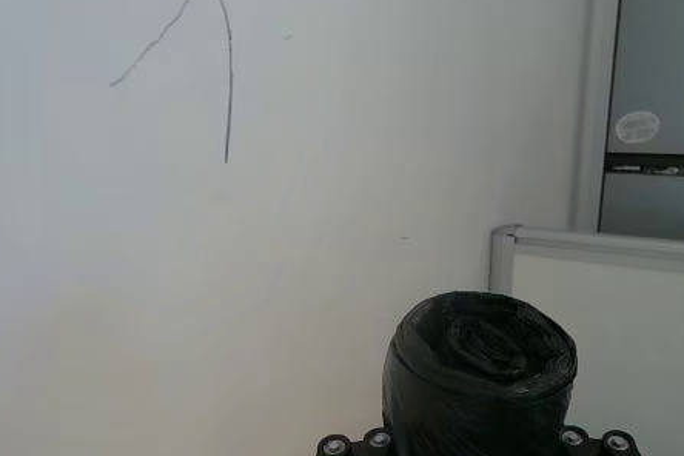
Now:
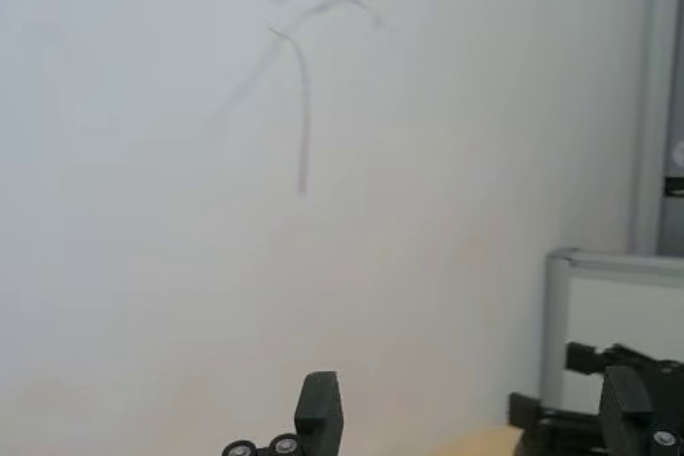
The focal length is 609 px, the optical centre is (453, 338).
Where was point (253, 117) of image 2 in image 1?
[168, 75]
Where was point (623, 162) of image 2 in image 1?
[564, 136]
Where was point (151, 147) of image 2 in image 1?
[43, 105]
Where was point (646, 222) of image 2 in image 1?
[587, 198]
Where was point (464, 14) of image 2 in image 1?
out of view
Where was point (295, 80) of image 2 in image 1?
[216, 35]
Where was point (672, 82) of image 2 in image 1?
[614, 55]
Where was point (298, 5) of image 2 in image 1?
out of view
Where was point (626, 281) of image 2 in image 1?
[570, 259]
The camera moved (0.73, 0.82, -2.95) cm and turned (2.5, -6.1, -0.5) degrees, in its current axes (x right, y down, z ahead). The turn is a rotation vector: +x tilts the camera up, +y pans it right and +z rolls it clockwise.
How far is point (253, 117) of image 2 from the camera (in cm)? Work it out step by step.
In image 1: (168, 75)
Lens distortion: small
Without the rotation = (168, 75) rotated by (-2.5, 6.1, 0.5) degrees = (250, 114)
Disparity in x = 250 − 253 = -3 px, too small to triangulate
Depth by eye ≈ 40.6 cm
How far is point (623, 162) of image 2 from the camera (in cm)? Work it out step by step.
In image 1: (564, 136)
Lens distortion: small
Without the rotation = (564, 136) rotated by (-2.5, 6.1, 0.5) degrees = (632, 162)
Disparity in x = 632 − 623 = 9 px, too small to triangulate
Depth by eye ≈ 95.7 cm
